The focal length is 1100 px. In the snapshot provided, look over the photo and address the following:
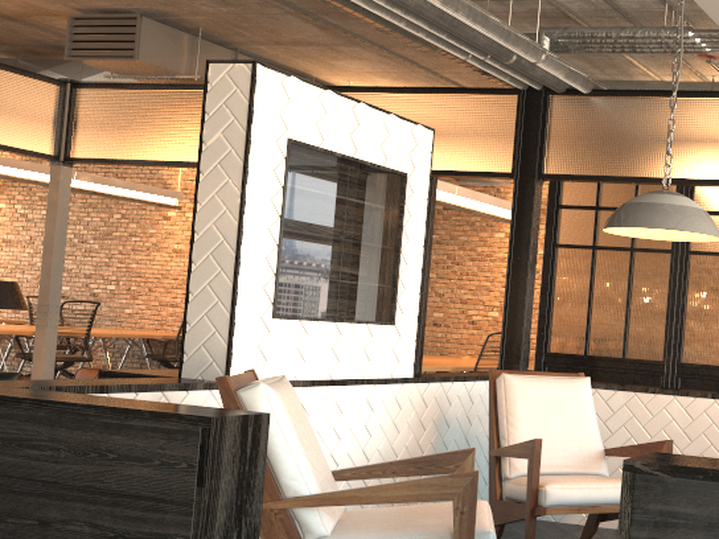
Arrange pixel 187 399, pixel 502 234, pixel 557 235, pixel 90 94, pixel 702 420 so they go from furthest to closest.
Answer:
pixel 502 234 → pixel 90 94 → pixel 557 235 → pixel 702 420 → pixel 187 399

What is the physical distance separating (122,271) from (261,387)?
12.3 metres

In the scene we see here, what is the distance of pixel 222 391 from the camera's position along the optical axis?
3.90 metres

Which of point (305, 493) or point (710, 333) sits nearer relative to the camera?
point (305, 493)

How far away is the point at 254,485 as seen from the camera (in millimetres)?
3454

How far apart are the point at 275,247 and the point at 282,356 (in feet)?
1.52

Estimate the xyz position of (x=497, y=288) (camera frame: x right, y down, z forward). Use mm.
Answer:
(1519, 211, 12948)

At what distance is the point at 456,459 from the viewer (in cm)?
440

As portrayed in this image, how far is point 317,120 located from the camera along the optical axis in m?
5.18

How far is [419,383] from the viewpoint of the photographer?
5.95m

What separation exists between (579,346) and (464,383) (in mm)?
2257

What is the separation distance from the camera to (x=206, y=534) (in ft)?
10.9

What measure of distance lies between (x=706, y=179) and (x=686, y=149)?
9.4 inches

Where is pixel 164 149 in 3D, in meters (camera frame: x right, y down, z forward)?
(-1.34, -0.88, 9.21)

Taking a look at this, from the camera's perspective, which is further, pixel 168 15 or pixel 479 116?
pixel 168 15

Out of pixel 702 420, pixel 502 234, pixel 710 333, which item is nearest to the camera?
pixel 702 420

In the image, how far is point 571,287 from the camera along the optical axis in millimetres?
8414

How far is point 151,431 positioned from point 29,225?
1392cm

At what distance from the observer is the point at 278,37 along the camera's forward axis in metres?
8.82

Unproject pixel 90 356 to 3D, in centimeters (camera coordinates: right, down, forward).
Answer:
(-259, 91, 1300)

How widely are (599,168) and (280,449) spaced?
399cm

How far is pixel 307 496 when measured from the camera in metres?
3.82
